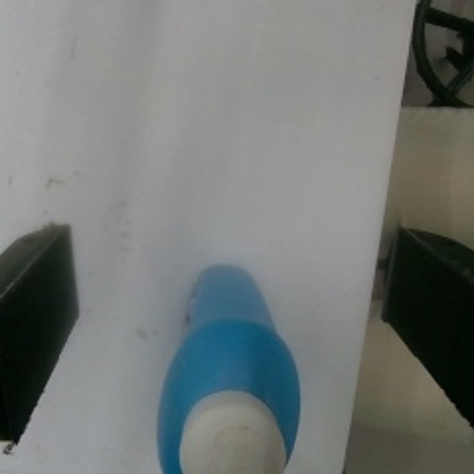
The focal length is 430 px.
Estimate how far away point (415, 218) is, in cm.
44.3
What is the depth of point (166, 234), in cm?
31.4
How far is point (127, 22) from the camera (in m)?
0.306
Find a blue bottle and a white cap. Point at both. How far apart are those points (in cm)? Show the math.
Blue bottle: pixel (230, 409), depth ≈ 13.0 cm
White cap: pixel (232, 439), depth ≈ 12.2 cm
Gap in the image plane ≈ 0.6 cm
Depth gap = 13.0 - 12.2 = 0.8 cm
Distance = √(gap in the image plane² + depth gap²) = √(0.6² + 0.8²) = 1.0 cm
